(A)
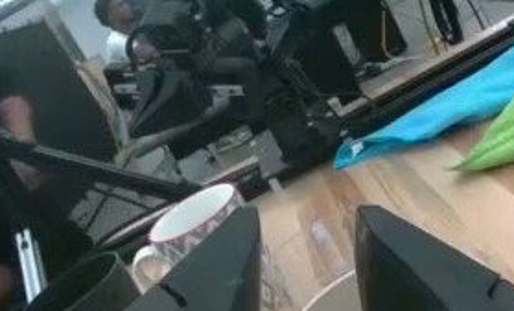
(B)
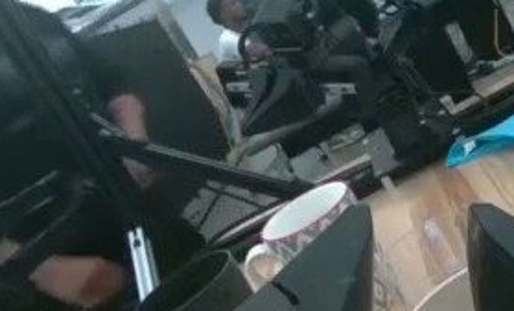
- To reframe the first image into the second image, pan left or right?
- left
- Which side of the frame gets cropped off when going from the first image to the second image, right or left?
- right
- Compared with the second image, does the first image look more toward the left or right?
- right
